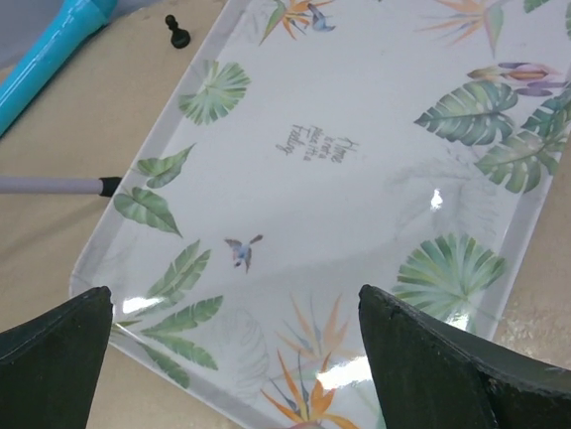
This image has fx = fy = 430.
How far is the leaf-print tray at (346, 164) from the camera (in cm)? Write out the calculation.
Actual size ≈ 31.5 cm
Edge pixels: (185, 73), (518, 265)
Apparent size = sqrt((518 - 185)^2 + (265 - 73)^2) = 384 px
Depth = focal length * actual size / apparent size = 430 * 31.5 / 384 = 35.3 cm
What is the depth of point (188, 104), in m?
0.41
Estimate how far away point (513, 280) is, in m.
0.26
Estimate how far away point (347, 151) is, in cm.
33.5
